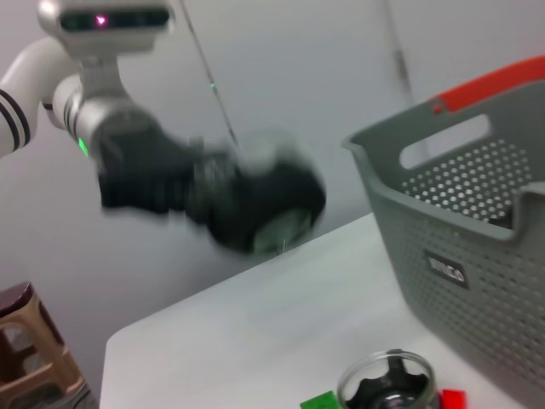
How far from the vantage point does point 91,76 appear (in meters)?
0.432

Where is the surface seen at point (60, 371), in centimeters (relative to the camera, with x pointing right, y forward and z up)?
(-87.2, 209.1, -65.8)

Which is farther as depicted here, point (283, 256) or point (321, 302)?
point (283, 256)

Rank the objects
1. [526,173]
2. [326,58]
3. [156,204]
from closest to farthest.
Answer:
[156,204] < [526,173] < [326,58]

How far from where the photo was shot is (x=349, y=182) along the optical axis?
0.874 m

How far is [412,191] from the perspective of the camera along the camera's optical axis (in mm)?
570

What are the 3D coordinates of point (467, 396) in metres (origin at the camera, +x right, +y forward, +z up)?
(0.151, 0.415, -0.150)

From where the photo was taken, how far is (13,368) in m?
2.139

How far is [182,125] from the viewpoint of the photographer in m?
0.797

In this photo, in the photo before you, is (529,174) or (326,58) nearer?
(529,174)

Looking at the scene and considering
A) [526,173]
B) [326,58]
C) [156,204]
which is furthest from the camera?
[326,58]

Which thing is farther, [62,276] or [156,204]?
[62,276]

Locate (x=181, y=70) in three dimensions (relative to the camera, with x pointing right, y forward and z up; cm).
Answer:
(-14.2, 77.1, 20.5)

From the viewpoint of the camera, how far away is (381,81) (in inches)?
32.60

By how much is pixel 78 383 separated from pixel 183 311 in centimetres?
161.3

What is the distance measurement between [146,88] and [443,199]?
0.458 meters

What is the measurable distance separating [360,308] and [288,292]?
128 mm

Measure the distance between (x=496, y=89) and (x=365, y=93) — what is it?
289 mm

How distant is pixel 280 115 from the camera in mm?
818

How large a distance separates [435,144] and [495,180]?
262 mm

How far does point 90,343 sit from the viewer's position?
2.902ft

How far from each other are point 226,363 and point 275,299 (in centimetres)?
12.4

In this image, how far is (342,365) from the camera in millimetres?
509
